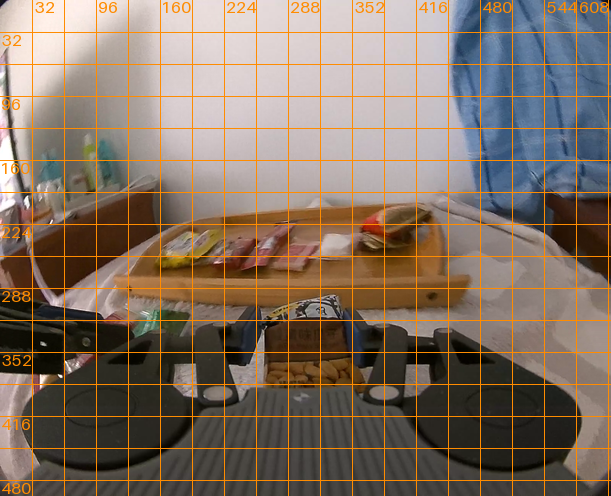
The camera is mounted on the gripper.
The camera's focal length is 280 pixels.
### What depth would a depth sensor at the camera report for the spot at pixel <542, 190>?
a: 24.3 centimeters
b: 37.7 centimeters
b

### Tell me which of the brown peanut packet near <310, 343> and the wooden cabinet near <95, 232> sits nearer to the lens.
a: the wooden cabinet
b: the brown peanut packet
b

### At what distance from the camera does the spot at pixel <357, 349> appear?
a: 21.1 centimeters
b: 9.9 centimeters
b

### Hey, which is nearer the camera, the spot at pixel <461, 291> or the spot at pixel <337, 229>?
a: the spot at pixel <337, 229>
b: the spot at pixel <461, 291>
b

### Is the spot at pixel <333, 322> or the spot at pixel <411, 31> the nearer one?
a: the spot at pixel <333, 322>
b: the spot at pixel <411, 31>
a

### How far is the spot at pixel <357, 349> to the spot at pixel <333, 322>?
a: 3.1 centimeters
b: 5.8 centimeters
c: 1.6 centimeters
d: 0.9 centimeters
a

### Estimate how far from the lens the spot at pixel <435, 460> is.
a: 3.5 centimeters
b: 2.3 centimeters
a

